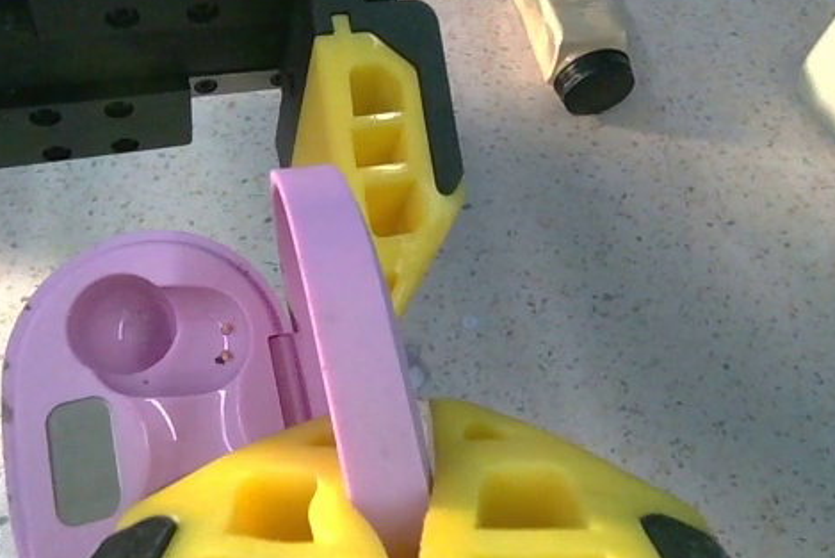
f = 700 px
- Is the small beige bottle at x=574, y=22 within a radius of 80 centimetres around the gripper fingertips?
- yes
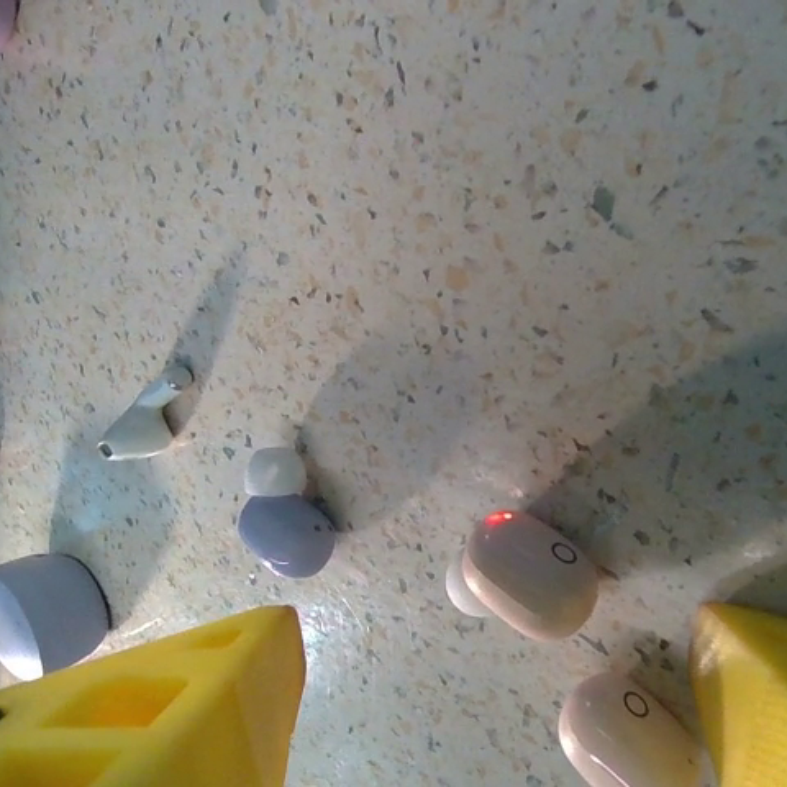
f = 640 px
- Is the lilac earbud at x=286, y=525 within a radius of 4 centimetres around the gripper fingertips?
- no
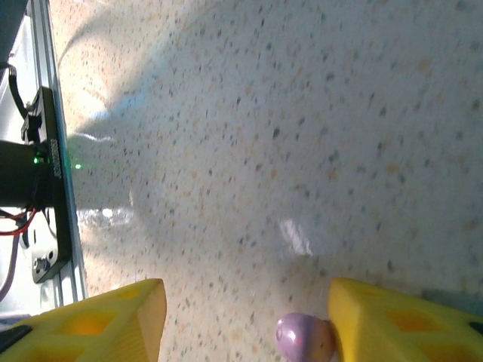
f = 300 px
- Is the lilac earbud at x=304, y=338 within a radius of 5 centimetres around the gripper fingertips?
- yes
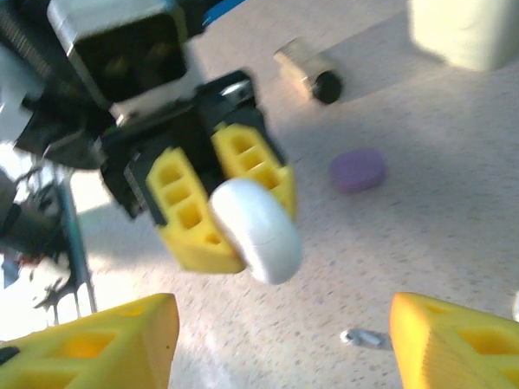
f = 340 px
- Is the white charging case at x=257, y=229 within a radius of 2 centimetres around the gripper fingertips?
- no
